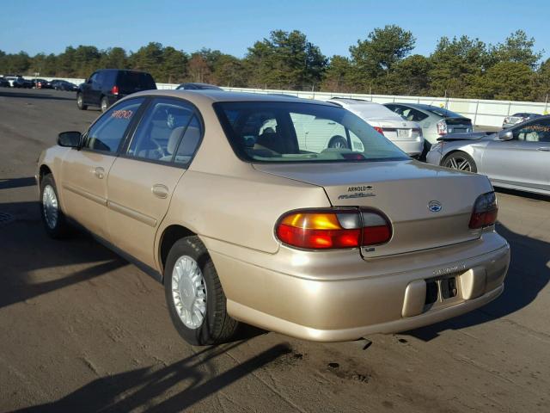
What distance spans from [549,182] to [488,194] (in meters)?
5.60

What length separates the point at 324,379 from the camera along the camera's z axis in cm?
308

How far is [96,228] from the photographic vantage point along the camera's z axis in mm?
4512

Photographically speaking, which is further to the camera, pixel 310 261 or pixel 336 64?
pixel 336 64

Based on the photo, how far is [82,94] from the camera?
23.9 meters

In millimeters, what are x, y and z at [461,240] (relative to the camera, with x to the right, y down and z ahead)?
(1109, 202, 3172)

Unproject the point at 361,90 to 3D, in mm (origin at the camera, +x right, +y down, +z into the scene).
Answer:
(10400, -13918, 64062)

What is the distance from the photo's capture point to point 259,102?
395 centimetres

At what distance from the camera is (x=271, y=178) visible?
2986 millimetres

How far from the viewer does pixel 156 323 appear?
3.74 meters

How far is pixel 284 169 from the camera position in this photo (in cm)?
315

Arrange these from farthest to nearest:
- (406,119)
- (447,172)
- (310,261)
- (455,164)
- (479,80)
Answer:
1. (479,80)
2. (406,119)
3. (455,164)
4. (447,172)
5. (310,261)

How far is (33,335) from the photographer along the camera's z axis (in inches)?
139

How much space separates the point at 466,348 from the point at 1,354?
9.69 ft

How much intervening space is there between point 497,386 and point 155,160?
2653 millimetres

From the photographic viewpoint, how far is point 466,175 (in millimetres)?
3322

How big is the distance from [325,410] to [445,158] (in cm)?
782

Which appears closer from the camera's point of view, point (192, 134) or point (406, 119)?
point (192, 134)

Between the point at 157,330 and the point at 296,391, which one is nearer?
the point at 296,391

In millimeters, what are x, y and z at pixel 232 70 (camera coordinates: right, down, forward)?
(-6332, -20146, 79188)

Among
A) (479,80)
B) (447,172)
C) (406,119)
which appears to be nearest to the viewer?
(447,172)

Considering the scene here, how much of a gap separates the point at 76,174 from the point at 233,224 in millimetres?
2412

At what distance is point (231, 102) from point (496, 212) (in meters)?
1.93
